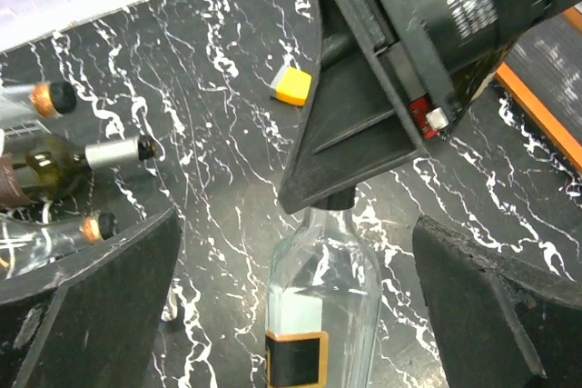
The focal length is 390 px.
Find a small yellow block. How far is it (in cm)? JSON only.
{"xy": [289, 87], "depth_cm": 51.1}
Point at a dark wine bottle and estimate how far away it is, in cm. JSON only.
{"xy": [43, 169], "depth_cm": 40.9}
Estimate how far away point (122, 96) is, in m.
0.523
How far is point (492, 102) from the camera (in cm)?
53.5
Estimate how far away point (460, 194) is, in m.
0.475
